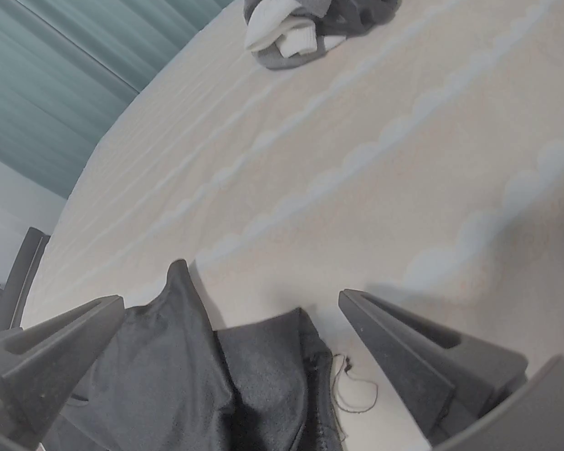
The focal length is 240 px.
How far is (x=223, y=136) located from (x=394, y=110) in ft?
0.595

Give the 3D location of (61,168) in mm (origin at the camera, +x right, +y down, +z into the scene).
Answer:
(-1969, -439, 1492)

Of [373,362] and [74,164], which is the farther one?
[74,164]

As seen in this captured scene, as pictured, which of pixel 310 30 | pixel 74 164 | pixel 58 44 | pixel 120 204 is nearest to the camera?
pixel 310 30

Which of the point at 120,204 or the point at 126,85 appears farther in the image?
the point at 126,85

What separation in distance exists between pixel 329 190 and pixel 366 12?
0.177 m

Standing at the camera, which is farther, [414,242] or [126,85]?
[126,85]

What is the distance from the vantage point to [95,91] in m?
1.074

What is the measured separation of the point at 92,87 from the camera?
1.040 metres

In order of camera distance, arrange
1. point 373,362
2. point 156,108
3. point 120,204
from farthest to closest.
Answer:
1. point 156,108
2. point 120,204
3. point 373,362

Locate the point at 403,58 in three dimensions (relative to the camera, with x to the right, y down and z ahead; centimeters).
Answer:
(10.4, -12.3, 15.3)

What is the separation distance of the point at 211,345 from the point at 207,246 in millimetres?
82

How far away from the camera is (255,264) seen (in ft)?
0.532

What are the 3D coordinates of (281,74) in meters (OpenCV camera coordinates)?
(0.006, -0.169, 0.237)

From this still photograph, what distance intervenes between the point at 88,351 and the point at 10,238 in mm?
2573

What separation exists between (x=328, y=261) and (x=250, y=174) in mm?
104

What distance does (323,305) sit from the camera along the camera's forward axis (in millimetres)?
129

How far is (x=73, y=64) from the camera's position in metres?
0.865

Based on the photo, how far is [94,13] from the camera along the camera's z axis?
68.1cm

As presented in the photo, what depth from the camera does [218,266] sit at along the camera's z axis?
179 millimetres

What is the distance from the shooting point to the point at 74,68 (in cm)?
89.1

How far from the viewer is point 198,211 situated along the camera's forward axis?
0.222 meters

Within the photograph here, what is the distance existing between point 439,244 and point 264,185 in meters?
0.126
